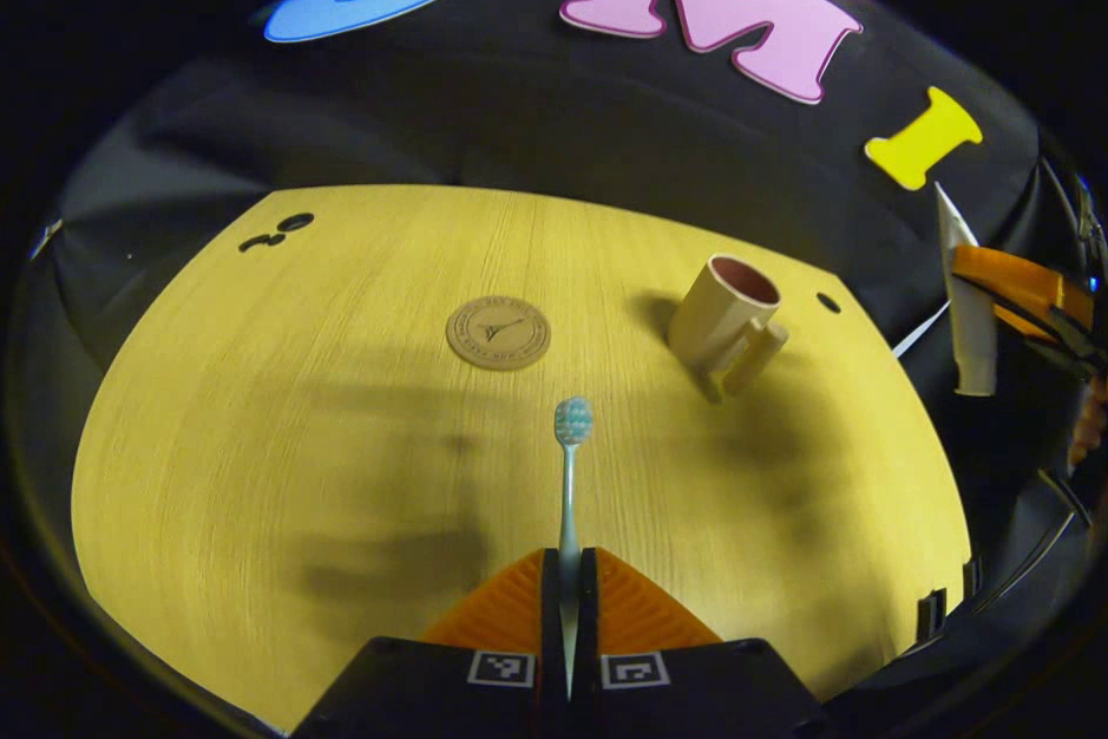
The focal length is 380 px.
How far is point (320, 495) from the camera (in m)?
0.192
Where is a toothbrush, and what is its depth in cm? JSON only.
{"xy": [571, 414], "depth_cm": 16.6}
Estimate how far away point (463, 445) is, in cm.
24.4
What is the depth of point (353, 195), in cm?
40.9
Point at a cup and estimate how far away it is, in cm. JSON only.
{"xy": [723, 335], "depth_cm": 30.7}
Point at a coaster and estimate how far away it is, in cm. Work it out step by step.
Position in the image: (498, 326)
Opposite edges: (447, 333), (549, 333)
Size in the image = 549 - 447 = 102 px
Physical size: about 8.8 cm
Distance = focal length * physical size / size in the image = 380 * 8.8 / 102 = 32.8 cm
